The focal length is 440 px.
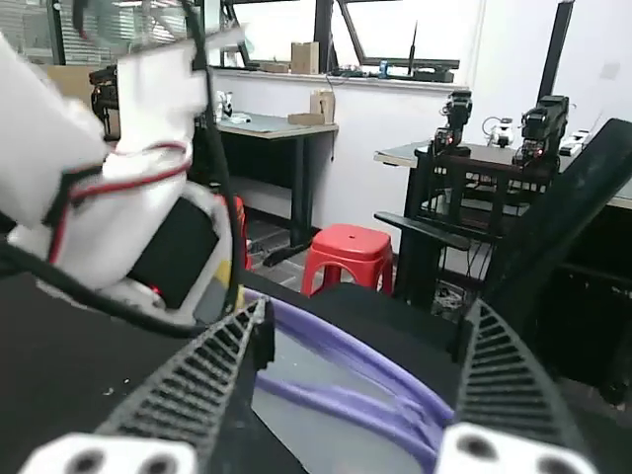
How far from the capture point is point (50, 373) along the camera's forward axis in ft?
1.246

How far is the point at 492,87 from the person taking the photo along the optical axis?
1960 millimetres

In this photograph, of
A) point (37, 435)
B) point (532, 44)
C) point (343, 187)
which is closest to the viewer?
point (37, 435)

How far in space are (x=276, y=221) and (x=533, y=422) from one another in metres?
2.623

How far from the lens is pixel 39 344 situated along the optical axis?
412mm

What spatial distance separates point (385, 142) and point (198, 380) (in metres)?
2.288

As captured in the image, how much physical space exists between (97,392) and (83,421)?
1.17 inches

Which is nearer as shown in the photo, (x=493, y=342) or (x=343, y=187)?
(x=493, y=342)

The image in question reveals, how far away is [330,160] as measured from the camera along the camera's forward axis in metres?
2.527

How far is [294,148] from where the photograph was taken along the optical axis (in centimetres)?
240.5

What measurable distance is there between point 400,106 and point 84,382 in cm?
206.9

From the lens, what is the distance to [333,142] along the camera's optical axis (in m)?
2.489

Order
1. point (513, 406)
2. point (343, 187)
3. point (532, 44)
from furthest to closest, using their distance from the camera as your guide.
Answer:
point (343, 187) > point (532, 44) > point (513, 406)

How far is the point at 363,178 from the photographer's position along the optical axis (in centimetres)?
242.6

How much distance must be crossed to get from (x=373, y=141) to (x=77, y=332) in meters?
2.056

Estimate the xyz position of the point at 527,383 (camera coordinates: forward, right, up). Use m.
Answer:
(0.090, 0.041, -0.029)

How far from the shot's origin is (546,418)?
0.081 meters

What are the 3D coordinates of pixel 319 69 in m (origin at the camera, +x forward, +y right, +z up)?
(2.479, -0.028, 0.933)

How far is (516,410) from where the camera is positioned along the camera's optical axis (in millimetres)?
83

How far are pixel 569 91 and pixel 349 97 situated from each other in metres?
1.040

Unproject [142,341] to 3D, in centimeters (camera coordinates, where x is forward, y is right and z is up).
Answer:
(42.8, -17.4, -9.9)

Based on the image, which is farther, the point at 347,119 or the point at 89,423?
the point at 347,119

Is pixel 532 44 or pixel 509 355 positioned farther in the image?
pixel 532 44
